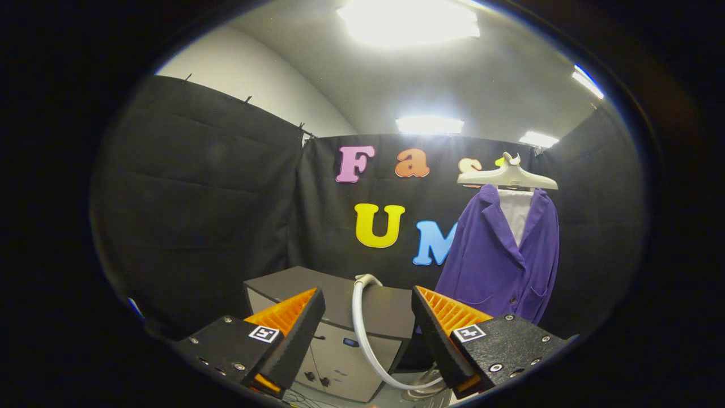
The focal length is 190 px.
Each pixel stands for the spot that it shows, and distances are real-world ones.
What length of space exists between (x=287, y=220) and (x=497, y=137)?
11.920 feet

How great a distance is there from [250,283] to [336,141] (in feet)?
3.921

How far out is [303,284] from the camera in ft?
1.876

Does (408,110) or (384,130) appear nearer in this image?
(408,110)

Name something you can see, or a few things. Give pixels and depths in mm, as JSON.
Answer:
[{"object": "grey box", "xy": [340, 340], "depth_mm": 354}]

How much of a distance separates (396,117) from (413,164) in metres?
1.961

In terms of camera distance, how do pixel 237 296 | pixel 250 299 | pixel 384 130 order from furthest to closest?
pixel 384 130 → pixel 237 296 → pixel 250 299

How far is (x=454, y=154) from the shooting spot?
3.566 feet

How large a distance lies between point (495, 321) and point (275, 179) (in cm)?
127.0

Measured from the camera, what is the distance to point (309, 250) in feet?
3.752

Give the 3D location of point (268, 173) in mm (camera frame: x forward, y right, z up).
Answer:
(1045, -626, 275)

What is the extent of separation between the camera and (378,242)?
1102 mm

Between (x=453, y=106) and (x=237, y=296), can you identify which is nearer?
(x=237, y=296)

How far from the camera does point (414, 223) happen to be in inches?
42.30

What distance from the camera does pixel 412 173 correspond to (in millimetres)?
1131

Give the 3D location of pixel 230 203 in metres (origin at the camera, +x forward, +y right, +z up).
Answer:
(0.799, -0.728, 0.046)

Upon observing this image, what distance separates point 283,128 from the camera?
3.734 ft

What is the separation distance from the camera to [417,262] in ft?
3.389
